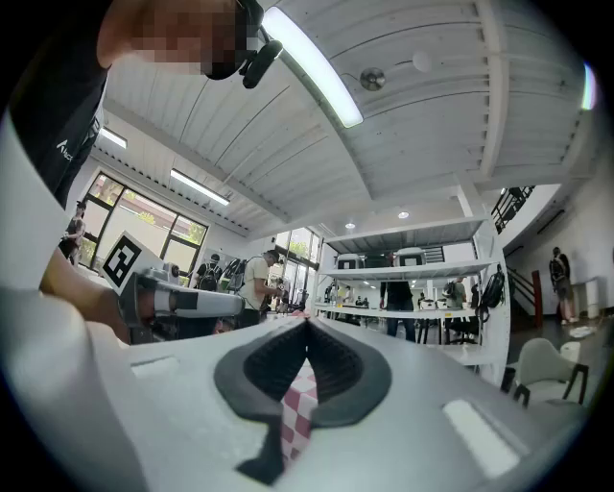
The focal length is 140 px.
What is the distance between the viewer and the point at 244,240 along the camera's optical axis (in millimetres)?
4873

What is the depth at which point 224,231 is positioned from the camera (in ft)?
14.442

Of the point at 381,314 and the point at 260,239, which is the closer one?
the point at 381,314

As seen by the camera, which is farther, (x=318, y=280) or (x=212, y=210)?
(x=212, y=210)

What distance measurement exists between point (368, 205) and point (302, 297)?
534.9 cm

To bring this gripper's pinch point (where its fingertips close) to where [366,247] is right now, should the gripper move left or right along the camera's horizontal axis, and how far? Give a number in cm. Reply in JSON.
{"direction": "right", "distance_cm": 87.6}

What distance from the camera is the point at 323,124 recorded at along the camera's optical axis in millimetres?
1317

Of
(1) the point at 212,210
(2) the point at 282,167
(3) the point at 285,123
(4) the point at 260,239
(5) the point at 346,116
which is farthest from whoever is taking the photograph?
(4) the point at 260,239

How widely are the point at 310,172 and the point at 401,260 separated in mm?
1913

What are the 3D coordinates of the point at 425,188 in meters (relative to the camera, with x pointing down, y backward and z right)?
(-0.910, -1.862, 1.889)

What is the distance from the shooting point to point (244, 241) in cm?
487.3

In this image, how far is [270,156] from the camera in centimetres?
205.0

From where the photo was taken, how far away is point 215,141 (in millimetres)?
1781

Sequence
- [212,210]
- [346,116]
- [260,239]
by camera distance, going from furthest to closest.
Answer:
[260,239]
[212,210]
[346,116]

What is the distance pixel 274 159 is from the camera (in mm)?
2099

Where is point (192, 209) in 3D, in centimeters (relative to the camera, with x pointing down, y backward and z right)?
(-106.9, -352.2, -338.6)

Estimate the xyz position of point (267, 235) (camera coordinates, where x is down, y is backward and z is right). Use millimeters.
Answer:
(-293, -4351, -1251)

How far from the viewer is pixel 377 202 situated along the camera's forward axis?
232.5 centimetres

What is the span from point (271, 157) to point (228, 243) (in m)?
3.456

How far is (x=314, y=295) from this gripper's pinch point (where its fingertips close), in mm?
1832

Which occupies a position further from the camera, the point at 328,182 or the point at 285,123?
the point at 328,182

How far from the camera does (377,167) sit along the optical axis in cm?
196.0

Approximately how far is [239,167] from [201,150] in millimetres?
781

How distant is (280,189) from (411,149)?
92.40 inches

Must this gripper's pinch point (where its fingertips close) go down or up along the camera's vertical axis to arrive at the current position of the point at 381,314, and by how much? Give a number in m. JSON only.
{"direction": "down", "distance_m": 0.629}

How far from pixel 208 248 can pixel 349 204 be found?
4224mm

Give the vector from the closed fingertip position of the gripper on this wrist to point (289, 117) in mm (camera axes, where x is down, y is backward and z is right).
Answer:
(-1643, -1345, -224)
